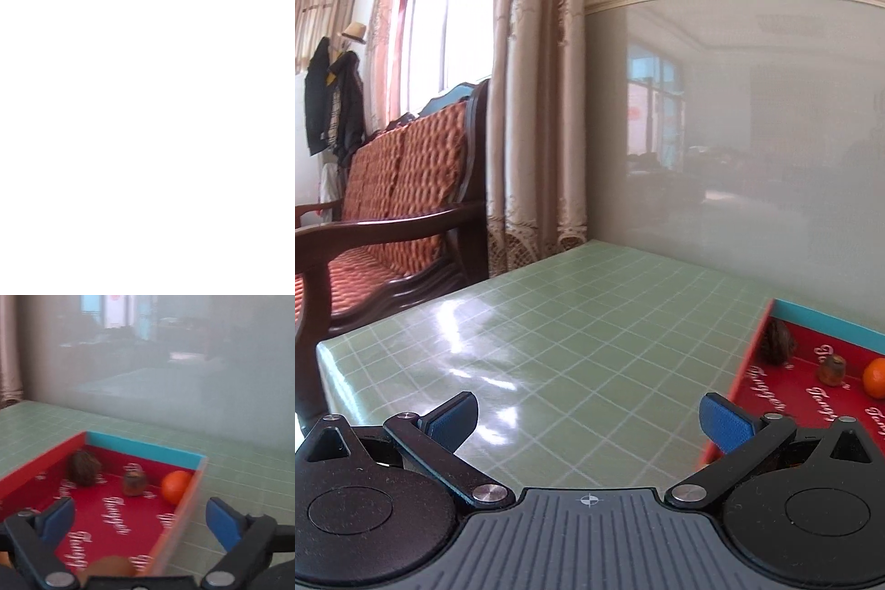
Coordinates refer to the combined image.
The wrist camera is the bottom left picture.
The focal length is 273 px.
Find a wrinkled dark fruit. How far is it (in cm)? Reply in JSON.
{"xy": [83, 468], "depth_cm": 33.0}
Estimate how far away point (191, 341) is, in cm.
49.0
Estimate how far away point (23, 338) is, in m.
0.703
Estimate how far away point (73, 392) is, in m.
0.669
